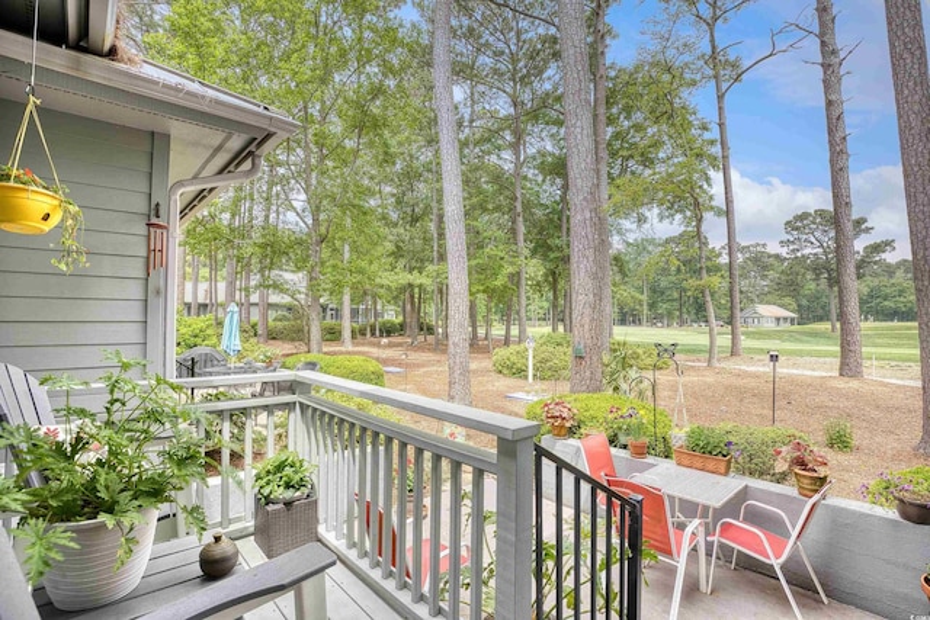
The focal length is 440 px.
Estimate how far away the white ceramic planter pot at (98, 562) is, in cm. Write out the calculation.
Opposite edges: (45, 572), (145, 571)
True size ~ 26.2 cm
Size in pixels = sqrt((145 - 45)**2 + (572 - 571)**2) = 100 px
Distance = focal length * true size / size in pixels = 440 * 26.2 / 100 = 115.3 cm
